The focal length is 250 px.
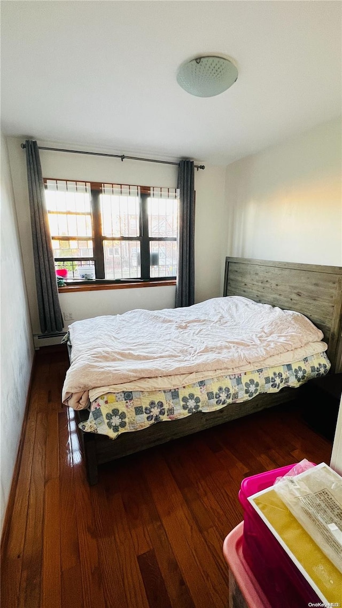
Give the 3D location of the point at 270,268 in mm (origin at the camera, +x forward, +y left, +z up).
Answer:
(2885, -1135, 410)

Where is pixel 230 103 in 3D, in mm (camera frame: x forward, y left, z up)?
(2039, -478, 1626)

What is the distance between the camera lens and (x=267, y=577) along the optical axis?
0.62 metres

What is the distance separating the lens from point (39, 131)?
260 centimetres

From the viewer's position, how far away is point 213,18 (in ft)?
4.21

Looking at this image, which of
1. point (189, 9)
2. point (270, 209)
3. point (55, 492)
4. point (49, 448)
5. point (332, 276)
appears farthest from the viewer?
point (270, 209)

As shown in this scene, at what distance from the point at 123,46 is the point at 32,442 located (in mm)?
2686

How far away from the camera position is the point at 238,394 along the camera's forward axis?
1781 mm

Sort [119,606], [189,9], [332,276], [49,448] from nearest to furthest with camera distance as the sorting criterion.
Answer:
[119,606] → [189,9] → [49,448] → [332,276]

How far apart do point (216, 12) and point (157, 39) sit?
36 cm

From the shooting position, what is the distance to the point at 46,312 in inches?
122

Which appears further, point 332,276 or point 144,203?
point 144,203

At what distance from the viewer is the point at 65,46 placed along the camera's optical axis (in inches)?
58.2

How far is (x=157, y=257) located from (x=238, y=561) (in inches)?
133

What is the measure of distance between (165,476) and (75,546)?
0.57m

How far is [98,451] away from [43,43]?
7.88ft

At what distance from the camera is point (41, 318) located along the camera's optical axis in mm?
3129

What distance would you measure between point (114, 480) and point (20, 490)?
21.7 inches

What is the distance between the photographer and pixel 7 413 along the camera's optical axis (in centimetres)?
153

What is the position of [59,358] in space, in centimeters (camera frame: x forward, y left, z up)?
(319, 141, -69)

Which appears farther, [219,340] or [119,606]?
[219,340]

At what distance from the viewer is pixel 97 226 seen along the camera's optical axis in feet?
10.9
